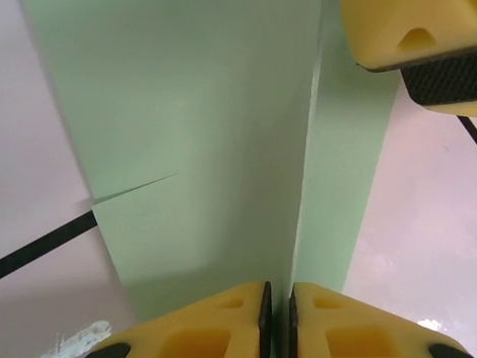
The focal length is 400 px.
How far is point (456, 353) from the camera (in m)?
0.06
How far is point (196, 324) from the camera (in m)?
0.07
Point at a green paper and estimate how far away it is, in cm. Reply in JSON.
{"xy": [355, 97], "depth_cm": 12.6}
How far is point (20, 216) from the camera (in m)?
0.09
